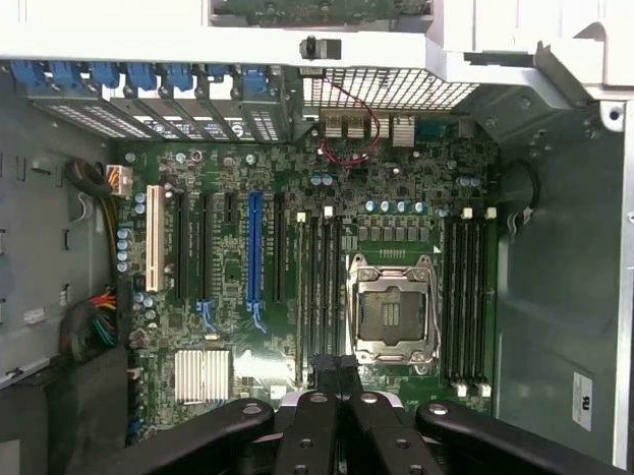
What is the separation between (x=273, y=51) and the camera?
0.190 metres

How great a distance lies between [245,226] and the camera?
0.341 meters

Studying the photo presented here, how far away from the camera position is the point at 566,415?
0.252 metres

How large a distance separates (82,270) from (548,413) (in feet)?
1.155

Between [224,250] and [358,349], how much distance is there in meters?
0.142

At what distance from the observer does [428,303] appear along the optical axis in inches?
13.51

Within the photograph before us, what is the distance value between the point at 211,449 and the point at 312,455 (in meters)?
0.023

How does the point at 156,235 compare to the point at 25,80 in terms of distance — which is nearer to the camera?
the point at 25,80

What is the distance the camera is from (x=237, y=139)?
13.00 inches

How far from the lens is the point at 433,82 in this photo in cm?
25.0

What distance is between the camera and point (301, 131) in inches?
13.42

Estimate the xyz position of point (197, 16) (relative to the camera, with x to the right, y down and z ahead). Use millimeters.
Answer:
(-103, -192, 347)

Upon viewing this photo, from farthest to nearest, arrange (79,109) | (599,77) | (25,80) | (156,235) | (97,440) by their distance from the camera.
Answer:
(156,235) > (97,440) > (79,109) > (25,80) > (599,77)

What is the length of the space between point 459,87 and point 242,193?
0.609ft

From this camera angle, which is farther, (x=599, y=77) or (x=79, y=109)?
(x=79, y=109)

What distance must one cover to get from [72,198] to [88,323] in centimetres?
9.1

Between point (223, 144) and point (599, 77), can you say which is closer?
point (599, 77)

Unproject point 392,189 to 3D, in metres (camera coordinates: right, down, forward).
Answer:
(0.064, -0.041, 0.344)

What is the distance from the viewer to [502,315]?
0.340 meters

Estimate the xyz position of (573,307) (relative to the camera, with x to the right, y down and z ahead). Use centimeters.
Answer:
(15.9, 4.3, 24.4)

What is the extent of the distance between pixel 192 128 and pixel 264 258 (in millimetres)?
118

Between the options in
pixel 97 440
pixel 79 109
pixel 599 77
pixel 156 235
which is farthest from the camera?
pixel 156 235

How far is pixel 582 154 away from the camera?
9.16 inches
